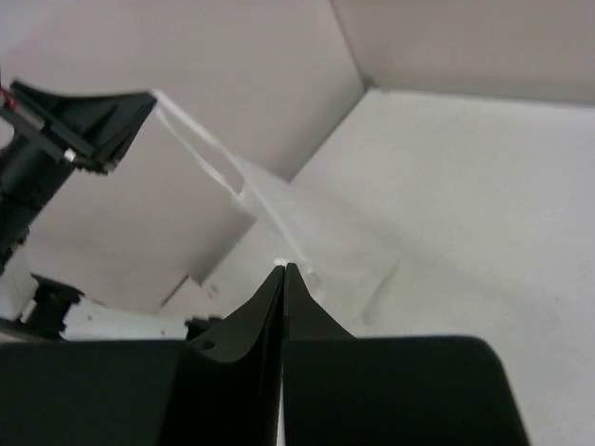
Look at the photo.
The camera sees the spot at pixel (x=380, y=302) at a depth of twenty-four inches.
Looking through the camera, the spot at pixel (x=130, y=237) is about thirty-two inches away.
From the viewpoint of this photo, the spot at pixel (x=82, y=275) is thirty inches away.
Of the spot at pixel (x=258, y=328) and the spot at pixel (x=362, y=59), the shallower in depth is the spot at pixel (x=258, y=328).
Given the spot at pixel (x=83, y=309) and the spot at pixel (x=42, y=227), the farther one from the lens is the spot at pixel (x=42, y=227).
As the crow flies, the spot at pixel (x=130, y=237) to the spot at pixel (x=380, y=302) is twenty-one inches.
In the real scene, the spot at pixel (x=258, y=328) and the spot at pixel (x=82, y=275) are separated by thirty-two inches, point to point.
